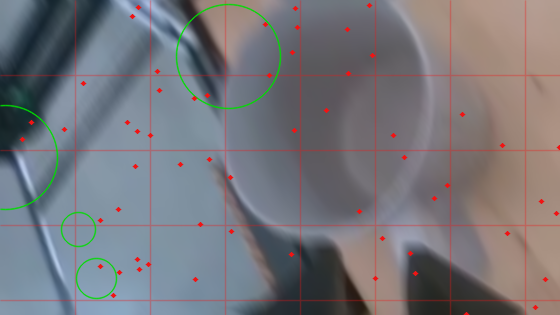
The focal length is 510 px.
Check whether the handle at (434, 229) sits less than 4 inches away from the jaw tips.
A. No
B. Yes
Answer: A
